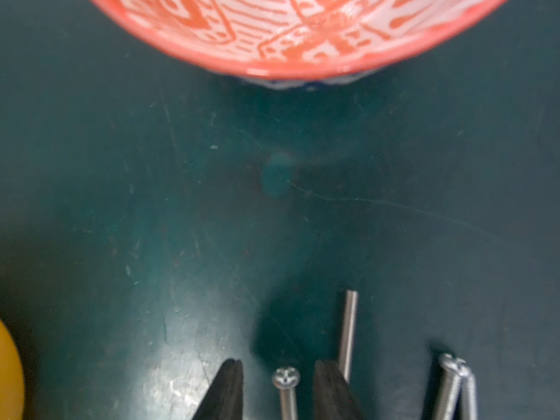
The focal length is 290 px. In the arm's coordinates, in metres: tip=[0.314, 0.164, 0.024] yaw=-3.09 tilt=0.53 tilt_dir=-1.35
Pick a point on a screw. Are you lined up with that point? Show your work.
Screw: pixel (291, 418)
Going straight down, the gripper lands at: (274, 363)
Gap right in the image ≈ 0.006 m
Gap up in the image ≈ -0.017 m
Image right, in the arm's axes = (cos(yaw), sin(yaw)) = (cos(-3.09), sin(-3.09)) = (-0.999, -0.052)
Image up, in the arm's axes = (-sin(yaw), cos(yaw)) = (0.052, -0.999)
Move = gap right × image right + gap up × image up = 0.006 × (-0.999, -0.052) + (-0.017) × (0.052, -0.999) = (-0.007, 0.017) m
New position = tip + move = (0.314, 0.164) + (-0.007, 0.017) = (0.307, 0.181) m
Length of the move = √((-0.007)² + 0.017²) = 0.018 m
Lined up (within 0.02 m)? 0.018 < 0.02, so yes
